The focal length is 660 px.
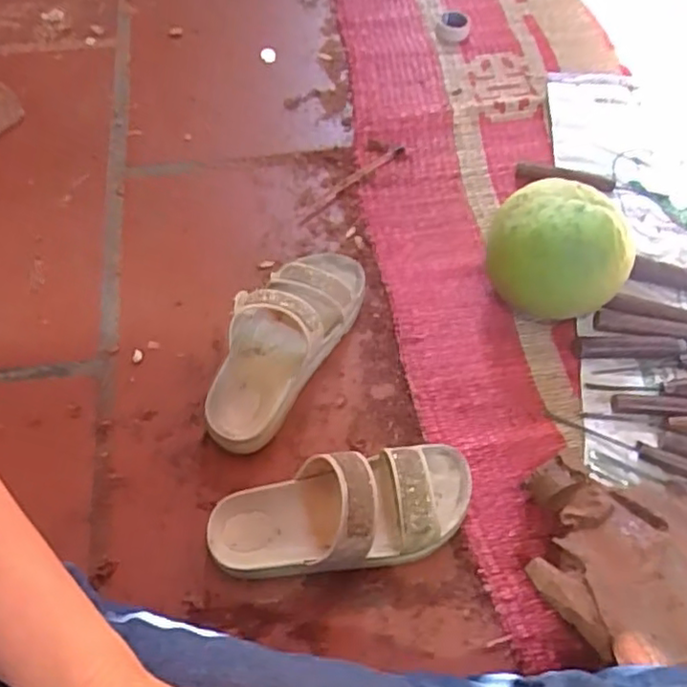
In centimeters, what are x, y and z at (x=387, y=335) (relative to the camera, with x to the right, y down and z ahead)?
(4.6, -0.9, 68.2)

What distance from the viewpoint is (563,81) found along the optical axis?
2.708 feet

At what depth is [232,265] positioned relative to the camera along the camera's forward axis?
0.725 metres

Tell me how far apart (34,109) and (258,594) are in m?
0.653

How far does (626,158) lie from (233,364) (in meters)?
0.524

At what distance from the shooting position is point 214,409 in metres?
0.605

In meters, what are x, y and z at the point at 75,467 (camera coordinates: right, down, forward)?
(-0.247, 0.114, 0.606)

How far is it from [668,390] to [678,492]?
0.459ft

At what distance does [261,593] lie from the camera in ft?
1.841

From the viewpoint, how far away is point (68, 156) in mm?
790

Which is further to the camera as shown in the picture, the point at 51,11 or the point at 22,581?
the point at 51,11

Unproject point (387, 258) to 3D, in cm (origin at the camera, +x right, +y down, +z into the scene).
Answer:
(4.7, -9.3, 72.3)

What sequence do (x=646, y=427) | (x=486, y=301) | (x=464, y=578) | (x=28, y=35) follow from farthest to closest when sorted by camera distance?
(x=28, y=35) → (x=486, y=301) → (x=646, y=427) → (x=464, y=578)

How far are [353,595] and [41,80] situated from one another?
744 millimetres

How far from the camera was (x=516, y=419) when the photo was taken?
24.96 inches

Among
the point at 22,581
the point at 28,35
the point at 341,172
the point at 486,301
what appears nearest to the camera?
the point at 22,581

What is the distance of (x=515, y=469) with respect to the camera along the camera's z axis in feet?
2.007

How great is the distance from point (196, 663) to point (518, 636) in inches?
11.45

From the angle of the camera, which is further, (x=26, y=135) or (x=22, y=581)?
(x=26, y=135)

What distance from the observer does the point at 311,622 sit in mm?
554

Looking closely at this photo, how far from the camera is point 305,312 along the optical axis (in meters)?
0.606

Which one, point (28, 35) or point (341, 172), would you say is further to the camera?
point (28, 35)

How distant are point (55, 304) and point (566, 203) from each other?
20.60 inches
